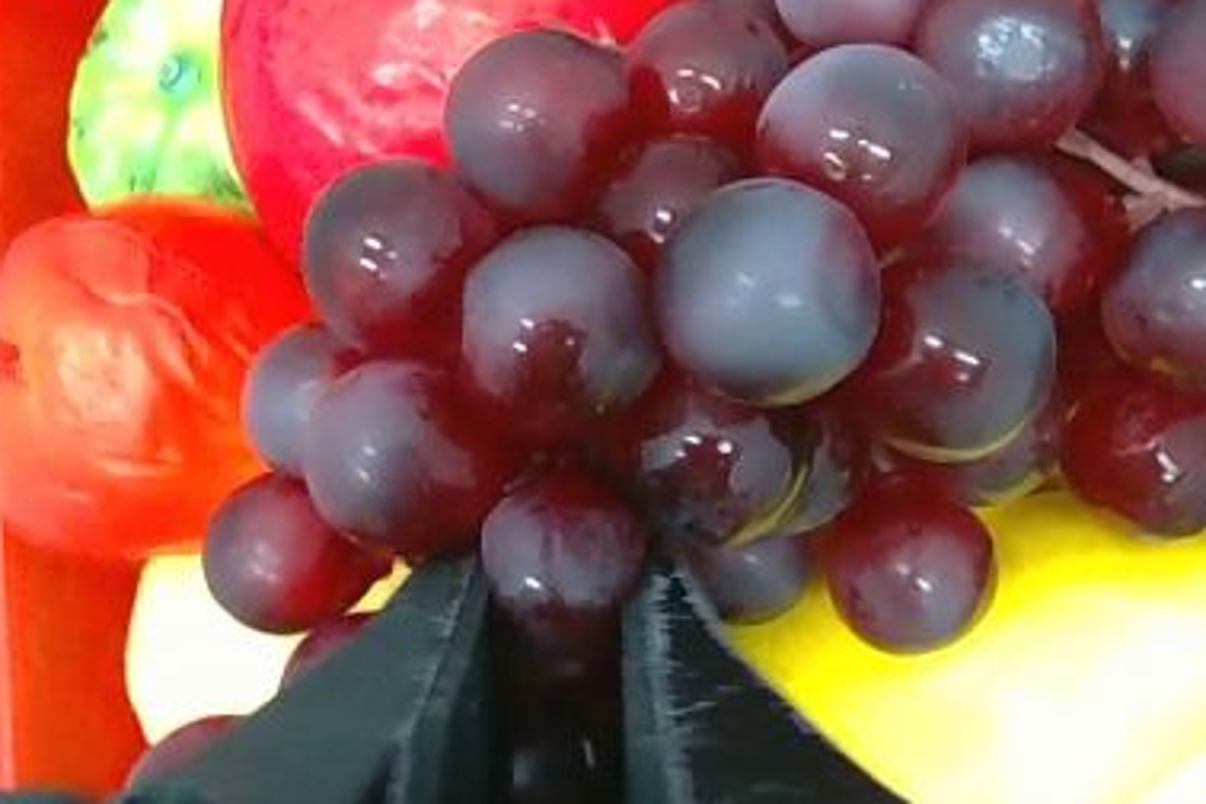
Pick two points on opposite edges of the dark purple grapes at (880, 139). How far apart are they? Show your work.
Actual size ≈ 1.9 cm
Endpoints: (788, 75), (947, 187)
Size in pixels = √((947 − 788)² + (187 − 75)²) = 194 px
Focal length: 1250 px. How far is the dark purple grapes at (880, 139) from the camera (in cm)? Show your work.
Depth = focal length × actual size / size in pixels = 1250 × 1.9 / 194 = 12.2 cm
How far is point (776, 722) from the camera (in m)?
0.089
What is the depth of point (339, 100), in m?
0.167
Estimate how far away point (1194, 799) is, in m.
0.173
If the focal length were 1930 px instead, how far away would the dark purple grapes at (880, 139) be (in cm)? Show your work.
Depth = focal length × actual size / size in pixels = 1930 × 1.9 / 194 = 18.9 cm
